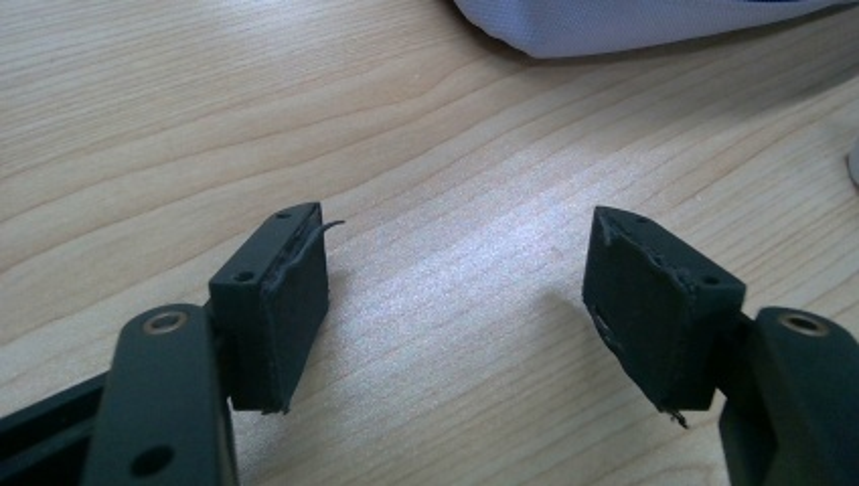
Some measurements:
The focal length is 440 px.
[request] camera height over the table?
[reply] 102 mm
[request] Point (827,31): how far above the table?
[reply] 0 mm
